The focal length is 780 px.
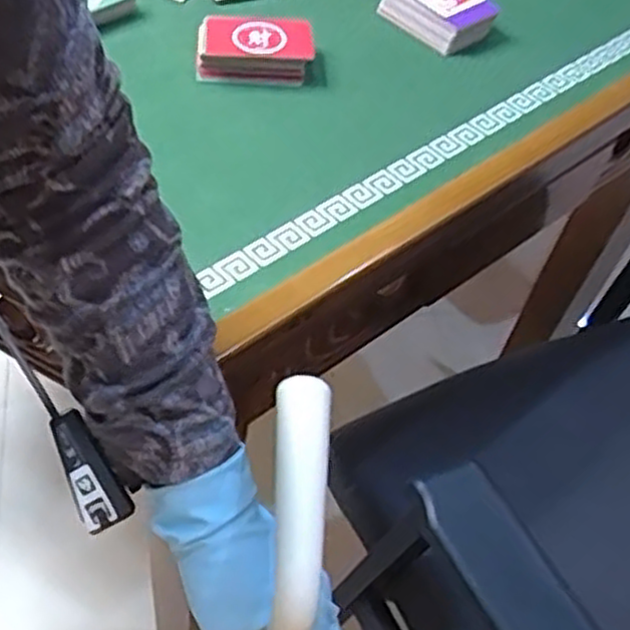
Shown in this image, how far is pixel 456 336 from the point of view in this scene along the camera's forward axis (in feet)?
5.139

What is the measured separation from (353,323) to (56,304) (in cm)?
32.5

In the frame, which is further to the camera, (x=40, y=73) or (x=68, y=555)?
(x=68, y=555)

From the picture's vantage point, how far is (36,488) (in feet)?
4.084

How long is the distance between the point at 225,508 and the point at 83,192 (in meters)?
0.181

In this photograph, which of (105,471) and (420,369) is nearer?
(105,471)

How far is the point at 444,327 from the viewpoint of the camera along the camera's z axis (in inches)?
62.29

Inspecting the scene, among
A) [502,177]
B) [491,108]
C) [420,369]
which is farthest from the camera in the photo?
[420,369]

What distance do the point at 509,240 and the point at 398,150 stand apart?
19.6cm

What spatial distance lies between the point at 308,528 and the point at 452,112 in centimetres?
43.1

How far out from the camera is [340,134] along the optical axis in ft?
2.126

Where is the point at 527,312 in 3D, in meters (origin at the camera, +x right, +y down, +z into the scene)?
(0.335, 0.000, 1.304)

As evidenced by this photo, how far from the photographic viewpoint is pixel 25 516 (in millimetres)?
1219

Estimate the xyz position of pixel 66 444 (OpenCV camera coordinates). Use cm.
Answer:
(-13.9, 7.2, 42.0)

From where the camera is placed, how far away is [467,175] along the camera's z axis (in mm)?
614

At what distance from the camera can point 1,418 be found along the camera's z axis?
1.299m

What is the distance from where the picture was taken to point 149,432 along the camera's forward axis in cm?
39.7

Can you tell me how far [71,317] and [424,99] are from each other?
414 mm

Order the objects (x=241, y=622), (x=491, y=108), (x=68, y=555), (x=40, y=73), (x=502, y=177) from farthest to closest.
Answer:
(x=68, y=555) → (x=491, y=108) → (x=502, y=177) → (x=241, y=622) → (x=40, y=73)

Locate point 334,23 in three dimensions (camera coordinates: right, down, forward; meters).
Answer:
(0.015, -0.260, 0.748)

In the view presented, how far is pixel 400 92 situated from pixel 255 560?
17.09 inches

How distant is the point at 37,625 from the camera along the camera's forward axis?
1.111 m
